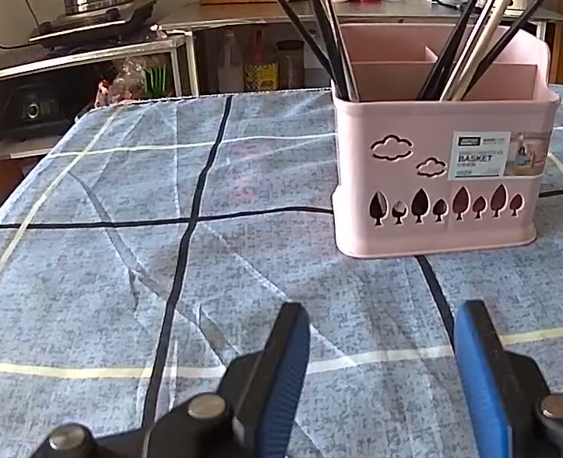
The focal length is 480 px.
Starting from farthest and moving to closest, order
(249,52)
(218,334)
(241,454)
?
(249,52), (218,334), (241,454)

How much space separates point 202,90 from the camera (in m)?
1.350

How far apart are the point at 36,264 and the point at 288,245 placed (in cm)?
20.0

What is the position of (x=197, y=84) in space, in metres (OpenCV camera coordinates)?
(-0.241, -0.389, 1.266)

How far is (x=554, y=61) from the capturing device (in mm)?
1308

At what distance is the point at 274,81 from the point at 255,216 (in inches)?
50.19

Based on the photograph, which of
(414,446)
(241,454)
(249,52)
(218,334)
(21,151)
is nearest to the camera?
(241,454)

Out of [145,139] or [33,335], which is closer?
[33,335]

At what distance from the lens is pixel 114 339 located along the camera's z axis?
0.891ft

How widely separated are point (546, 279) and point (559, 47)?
53.50 inches

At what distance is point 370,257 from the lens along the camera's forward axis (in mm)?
323

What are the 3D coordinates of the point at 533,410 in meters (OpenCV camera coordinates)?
(0.043, 0.034, 0.073)

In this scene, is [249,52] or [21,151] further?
[249,52]

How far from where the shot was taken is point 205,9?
4.471 feet

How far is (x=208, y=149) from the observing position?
1.607 feet

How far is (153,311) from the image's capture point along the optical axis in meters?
0.289

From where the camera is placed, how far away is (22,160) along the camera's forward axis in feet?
4.690

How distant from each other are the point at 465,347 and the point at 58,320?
267 millimetres

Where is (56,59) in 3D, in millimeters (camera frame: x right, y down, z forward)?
(-640, -439, 1157)

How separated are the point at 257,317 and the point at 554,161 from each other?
0.321 m

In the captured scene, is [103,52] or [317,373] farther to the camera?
[103,52]

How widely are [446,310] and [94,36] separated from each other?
48.78 inches

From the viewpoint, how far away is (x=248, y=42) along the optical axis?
1.493 m
